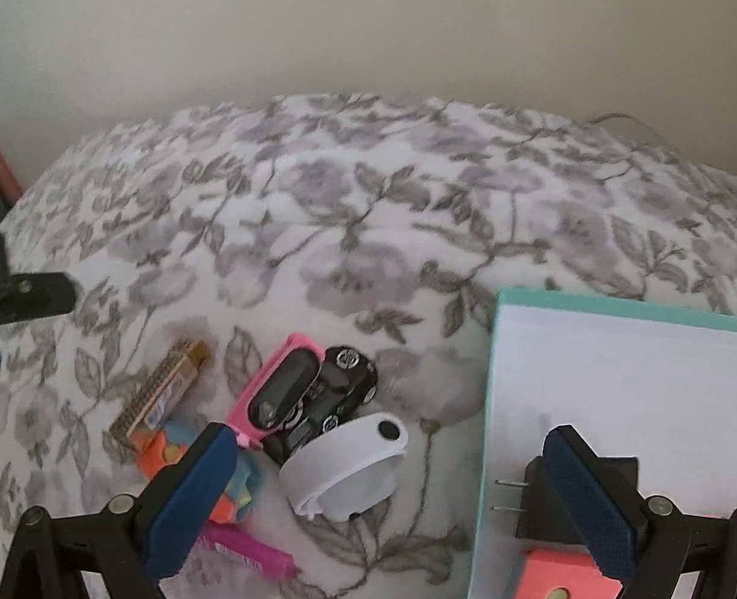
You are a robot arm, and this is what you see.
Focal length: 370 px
I want to know how far the surface at (322,292) is from the camera.
Answer: 23.7 cm.
What distance separates the surface at (500,68) from the camera?
Answer: 35.6 cm.
What's the depth to the surface at (380,584)?
Answer: 13.5 cm.
Taking depth into account, what's the distance between the surface at (322,292) and the surface at (300,517)?
Answer: 13.7 cm.
what is distance of the surface at (300,517) to the camera
Answer: 15.9 cm.
What's the z-distance of the surface at (297,135) from the camera?
Answer: 36.8 cm.
